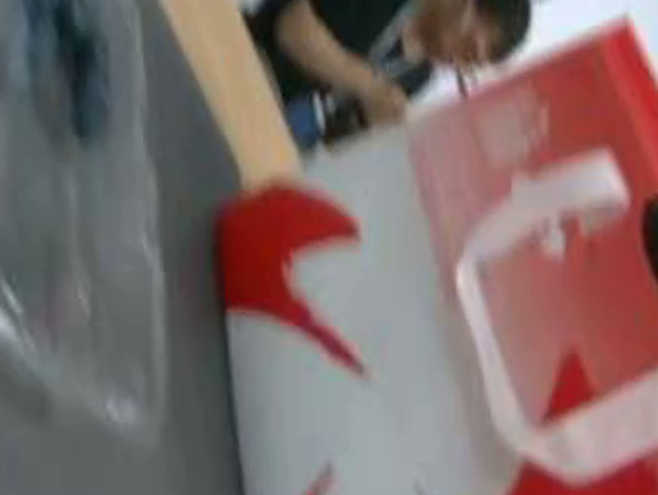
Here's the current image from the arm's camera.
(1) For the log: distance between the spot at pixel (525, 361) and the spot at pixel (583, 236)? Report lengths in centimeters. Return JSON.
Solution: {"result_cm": 6.4}
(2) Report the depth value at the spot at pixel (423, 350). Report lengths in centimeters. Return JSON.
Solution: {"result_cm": 48.3}
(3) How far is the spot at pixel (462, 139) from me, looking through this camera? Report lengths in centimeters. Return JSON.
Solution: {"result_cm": 53.1}
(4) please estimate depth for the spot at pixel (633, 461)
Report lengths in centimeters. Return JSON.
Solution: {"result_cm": 43.2}
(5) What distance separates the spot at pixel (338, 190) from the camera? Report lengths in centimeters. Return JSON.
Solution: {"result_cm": 54.3}
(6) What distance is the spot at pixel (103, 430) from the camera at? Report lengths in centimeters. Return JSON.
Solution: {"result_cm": 33.6}
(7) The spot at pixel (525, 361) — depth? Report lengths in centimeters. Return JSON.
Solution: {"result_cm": 46.5}
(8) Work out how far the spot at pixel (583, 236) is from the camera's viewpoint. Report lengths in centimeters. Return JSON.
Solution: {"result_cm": 48.1}
